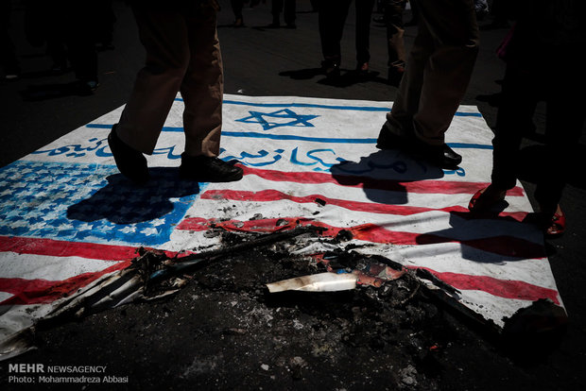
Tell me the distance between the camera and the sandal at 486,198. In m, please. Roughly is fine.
1.7 meters
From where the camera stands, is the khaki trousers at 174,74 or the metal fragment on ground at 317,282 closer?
The metal fragment on ground
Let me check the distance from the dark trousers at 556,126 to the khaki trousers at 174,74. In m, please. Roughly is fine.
1.4 meters
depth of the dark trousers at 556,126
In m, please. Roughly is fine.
1.4 meters
